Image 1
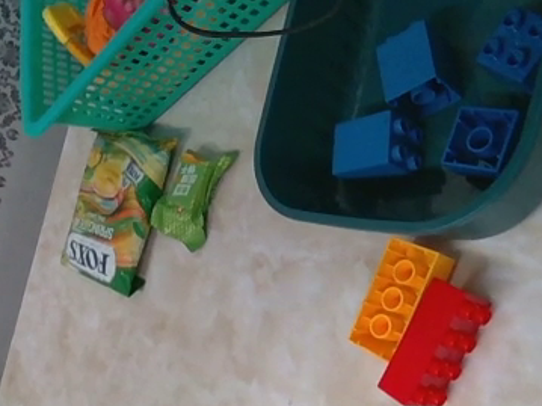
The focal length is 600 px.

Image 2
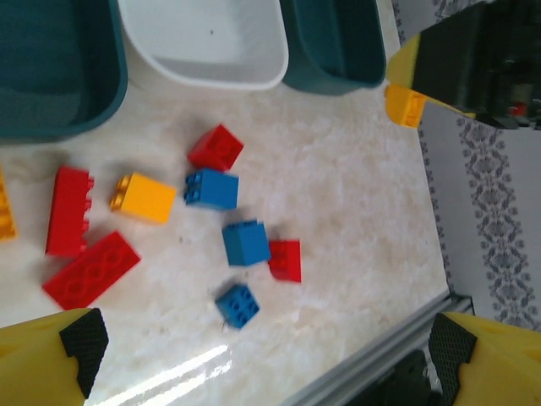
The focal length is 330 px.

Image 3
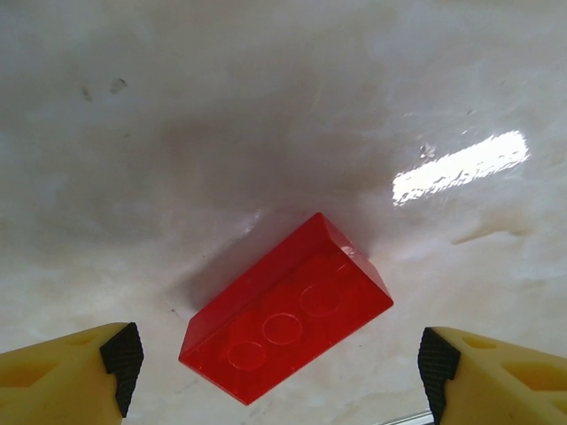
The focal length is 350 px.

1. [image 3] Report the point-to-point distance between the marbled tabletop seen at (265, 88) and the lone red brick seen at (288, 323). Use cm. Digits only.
7.1
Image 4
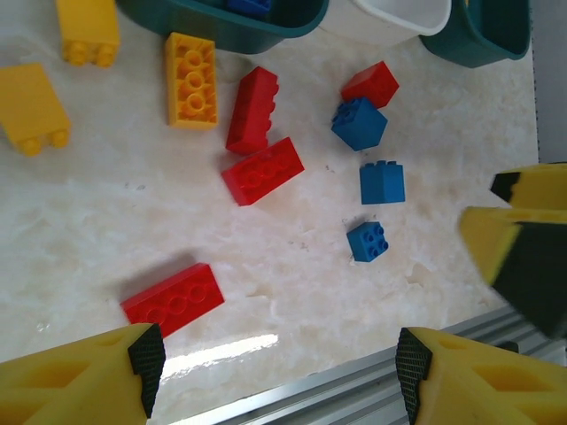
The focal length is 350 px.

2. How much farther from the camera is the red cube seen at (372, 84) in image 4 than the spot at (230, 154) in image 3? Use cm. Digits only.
21.6
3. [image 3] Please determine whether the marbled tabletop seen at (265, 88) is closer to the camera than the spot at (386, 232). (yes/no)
Yes.
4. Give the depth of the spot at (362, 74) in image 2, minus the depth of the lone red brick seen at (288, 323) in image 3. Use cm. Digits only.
36.3
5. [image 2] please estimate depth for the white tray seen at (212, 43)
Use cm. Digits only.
35.9
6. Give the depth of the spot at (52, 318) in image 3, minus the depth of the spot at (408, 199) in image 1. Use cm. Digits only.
-22.2
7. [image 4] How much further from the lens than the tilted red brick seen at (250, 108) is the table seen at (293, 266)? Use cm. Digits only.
5.3
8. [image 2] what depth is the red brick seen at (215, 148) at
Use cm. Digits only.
30.5
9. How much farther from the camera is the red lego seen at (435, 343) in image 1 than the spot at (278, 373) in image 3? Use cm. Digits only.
17.2
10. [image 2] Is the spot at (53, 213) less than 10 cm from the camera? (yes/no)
No.
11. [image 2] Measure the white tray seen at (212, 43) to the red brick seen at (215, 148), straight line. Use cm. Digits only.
13.5
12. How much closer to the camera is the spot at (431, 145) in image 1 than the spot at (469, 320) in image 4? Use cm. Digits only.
11.7
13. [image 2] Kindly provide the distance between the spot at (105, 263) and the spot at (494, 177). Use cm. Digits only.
64.7
